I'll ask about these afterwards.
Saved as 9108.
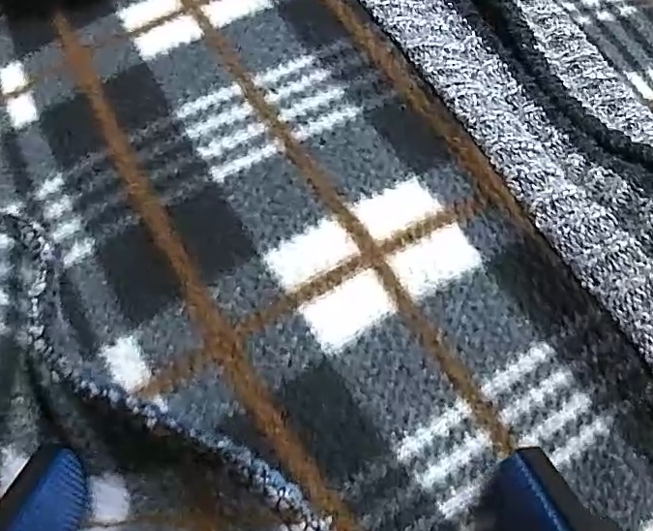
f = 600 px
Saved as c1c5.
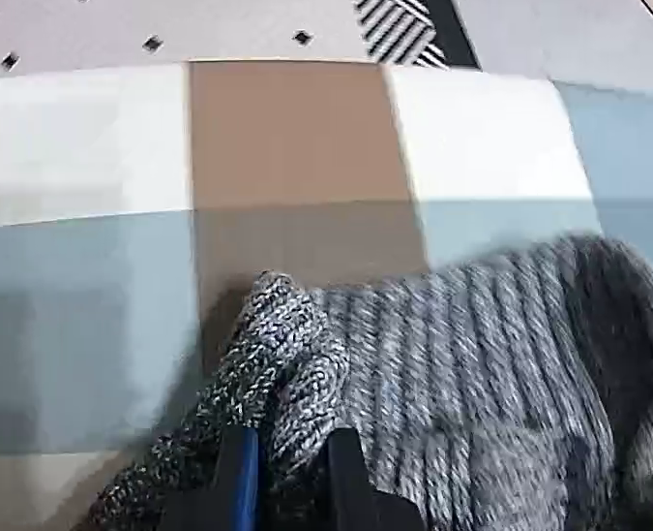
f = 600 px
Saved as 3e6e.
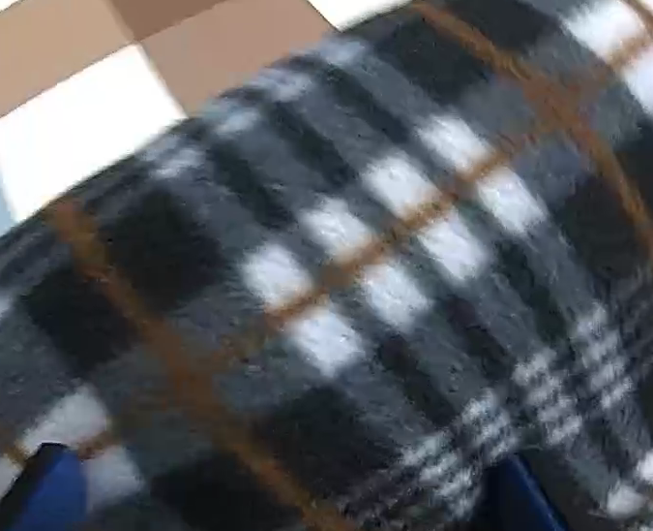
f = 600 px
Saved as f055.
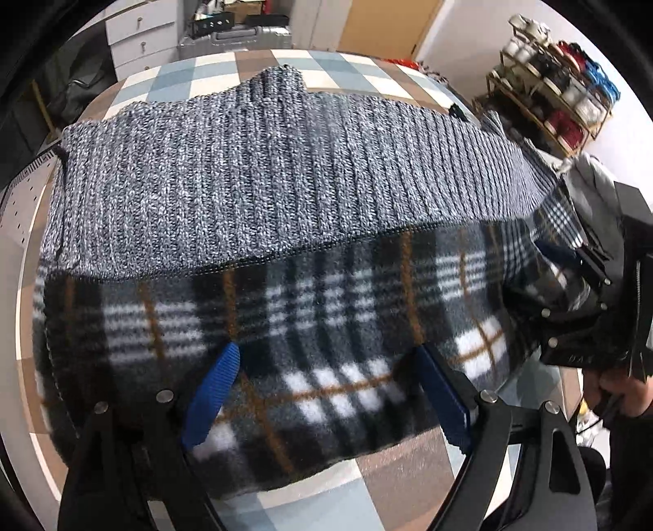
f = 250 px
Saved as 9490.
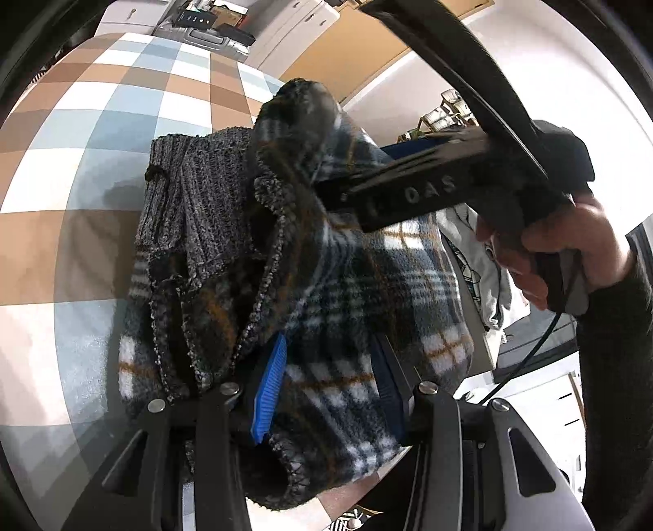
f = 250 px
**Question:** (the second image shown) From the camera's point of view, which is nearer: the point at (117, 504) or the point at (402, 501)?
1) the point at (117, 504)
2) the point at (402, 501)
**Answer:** 2

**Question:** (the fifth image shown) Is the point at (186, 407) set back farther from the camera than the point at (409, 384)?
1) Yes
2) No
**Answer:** 2

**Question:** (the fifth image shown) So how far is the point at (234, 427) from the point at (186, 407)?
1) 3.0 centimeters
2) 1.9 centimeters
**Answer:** 2

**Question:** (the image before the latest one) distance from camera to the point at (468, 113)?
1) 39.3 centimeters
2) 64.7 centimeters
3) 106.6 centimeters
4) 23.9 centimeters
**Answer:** 1

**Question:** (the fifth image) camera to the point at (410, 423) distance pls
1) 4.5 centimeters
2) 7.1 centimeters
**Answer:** 2

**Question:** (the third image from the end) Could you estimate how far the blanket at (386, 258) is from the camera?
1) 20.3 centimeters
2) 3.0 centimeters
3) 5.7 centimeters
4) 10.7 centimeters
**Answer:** 4

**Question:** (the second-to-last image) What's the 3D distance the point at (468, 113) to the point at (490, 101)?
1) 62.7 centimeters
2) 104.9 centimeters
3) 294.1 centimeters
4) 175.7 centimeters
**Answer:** 2

